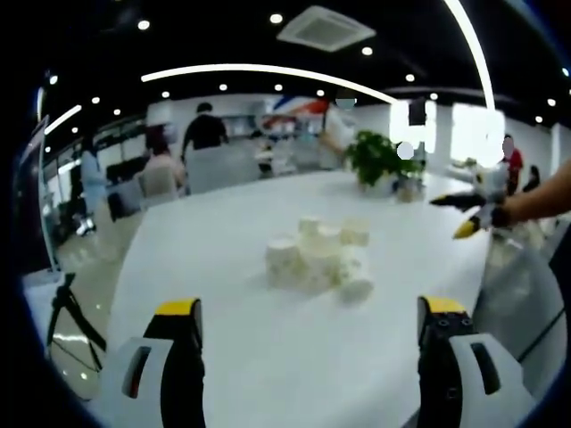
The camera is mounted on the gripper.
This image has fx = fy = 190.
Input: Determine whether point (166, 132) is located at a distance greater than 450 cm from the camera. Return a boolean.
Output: false
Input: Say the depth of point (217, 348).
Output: Approximately 21 cm.
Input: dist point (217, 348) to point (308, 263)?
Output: About 21 cm apart.
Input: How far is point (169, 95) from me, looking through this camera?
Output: Maybe 305 cm.
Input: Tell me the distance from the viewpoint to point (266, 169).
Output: Somewhere near 278 cm.
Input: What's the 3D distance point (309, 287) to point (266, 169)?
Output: Approximately 265 cm.
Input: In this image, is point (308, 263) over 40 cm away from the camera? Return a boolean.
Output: false
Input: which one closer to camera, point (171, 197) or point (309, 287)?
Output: Point (309, 287).
